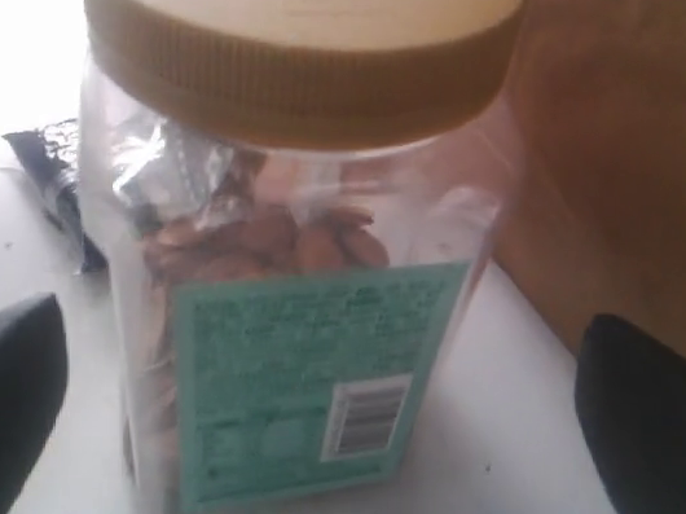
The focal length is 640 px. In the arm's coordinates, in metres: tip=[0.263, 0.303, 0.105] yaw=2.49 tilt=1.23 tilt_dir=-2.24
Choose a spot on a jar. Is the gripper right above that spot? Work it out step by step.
Jar: at (304, 324)
Where the gripper would land: below the image
Error right in the image ≈ -0.003 m
Error up in the image ≈ 0.011 m
Image right, in the arm's axes = (cos(yaw), sin(yaw)) = (cos(2.49), sin(2.49)) = (-0.795, 0.606)
Image up, in the arm's axes = (-sin(yaw), cos(yaw)) = (-0.606, -0.795)
Move = error right * image right + error up * image up = -0.003 * (-0.795, 0.606) + 0.011 * (-0.606, -0.795) = (-0.004, -0.011) m
New position = tip + move = (0.263, 0.303) + (-0.004, -0.011) = (0.259, 0.292) m
Length of the move = sqrt((-0.004)^2 + (-0.011)^2) = 0.012 m
Lined up (within 0.02 m)? 0.012 < 0.02, so yes
